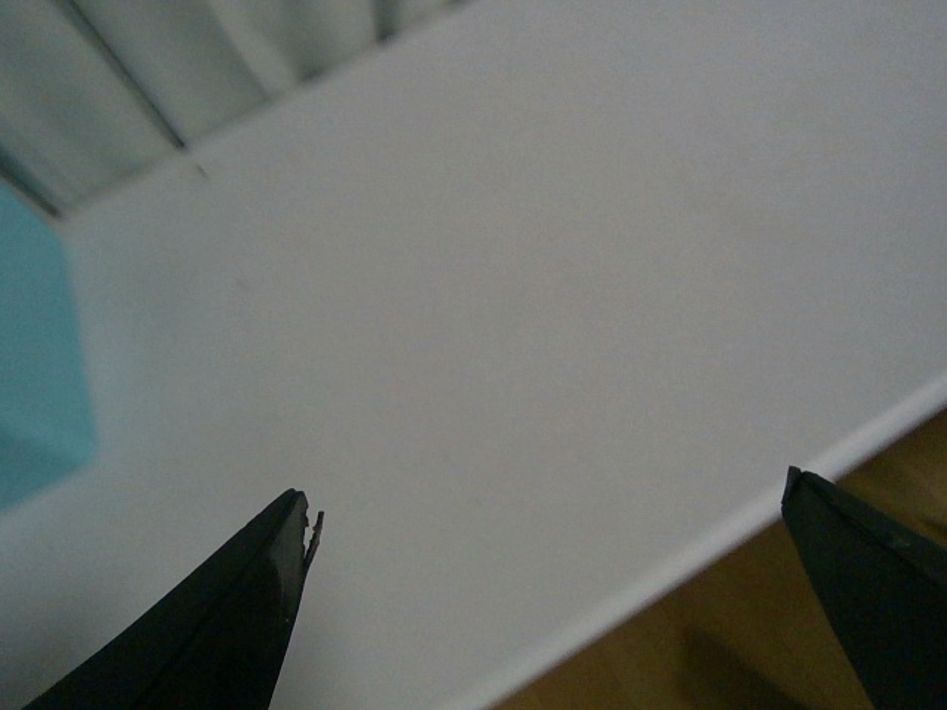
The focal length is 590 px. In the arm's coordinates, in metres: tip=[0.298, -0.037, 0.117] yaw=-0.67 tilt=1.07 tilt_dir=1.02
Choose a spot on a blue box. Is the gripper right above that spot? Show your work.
Blue box: at (48, 432)
Going straight down, the gripper lands at: (578, 632)
Gap right in the picture ≈ -0.287 m
Gap up in the picture ≈ 0.100 m
Picture right, in the arm's axes = (cos(yaw), sin(yaw)) = (cos(-0.67), sin(-0.67)) = (0.784, -0.621)
Picture up, in the arm's axes = (-sin(yaw), cos(yaw)) = (0.621, 0.784)
Move = gap right * picture right + gap up * picture up = -0.287 * (0.784, -0.621) + 0.100 * (0.621, 0.784) = (-0.163, 0.257) m
New position = tip + move = (0.298, -0.037) + (-0.163, 0.257) = (0.135, 0.220) m
Distance to move = sqrt((-0.163)^2 + 0.257^2) = 0.304 m
Lined up (within 0.02 m)? 0.304 >= 0.02, so no
